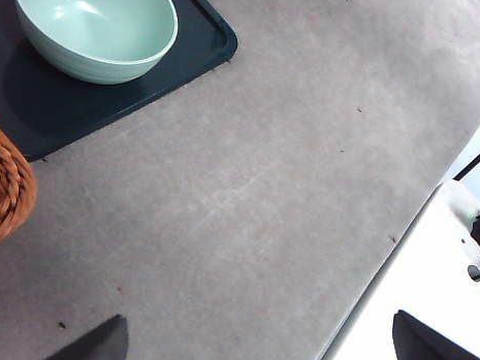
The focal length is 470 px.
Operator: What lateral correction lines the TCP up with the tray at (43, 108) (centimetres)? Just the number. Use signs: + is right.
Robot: -16.7
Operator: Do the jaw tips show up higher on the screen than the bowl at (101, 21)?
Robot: No.
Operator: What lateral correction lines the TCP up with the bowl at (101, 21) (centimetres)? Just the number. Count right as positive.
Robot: -14.2
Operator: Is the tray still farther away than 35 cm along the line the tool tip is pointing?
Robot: No.
